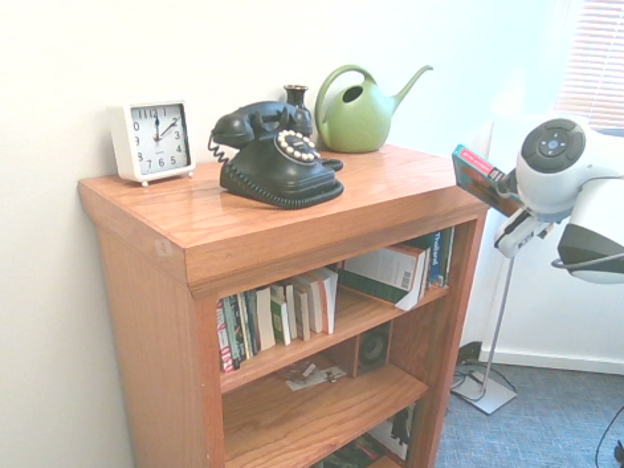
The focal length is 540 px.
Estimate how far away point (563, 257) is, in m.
0.65
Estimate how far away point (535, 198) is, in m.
0.69
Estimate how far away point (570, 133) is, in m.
0.61
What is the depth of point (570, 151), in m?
0.61
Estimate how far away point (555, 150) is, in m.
0.62
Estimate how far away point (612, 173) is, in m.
0.61
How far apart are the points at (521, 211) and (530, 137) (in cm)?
17.2
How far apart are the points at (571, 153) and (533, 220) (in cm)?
18.6
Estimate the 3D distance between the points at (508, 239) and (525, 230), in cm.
2.7
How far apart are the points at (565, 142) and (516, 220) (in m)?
0.18
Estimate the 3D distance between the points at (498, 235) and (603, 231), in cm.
20.3
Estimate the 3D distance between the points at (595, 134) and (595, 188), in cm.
6.2
